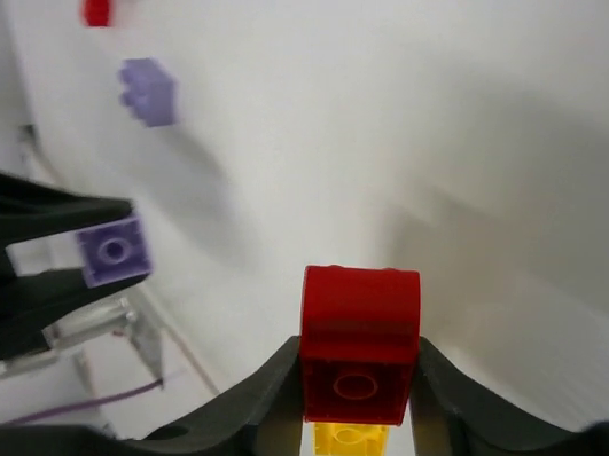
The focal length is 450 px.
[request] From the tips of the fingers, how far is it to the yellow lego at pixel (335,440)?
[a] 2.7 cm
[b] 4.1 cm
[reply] b
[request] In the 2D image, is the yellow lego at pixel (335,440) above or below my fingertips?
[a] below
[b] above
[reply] a
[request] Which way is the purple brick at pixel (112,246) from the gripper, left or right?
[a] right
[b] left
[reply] b
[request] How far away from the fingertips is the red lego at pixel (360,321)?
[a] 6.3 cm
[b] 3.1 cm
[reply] b
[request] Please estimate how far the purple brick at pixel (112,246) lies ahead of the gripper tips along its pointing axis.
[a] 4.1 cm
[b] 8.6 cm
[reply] b
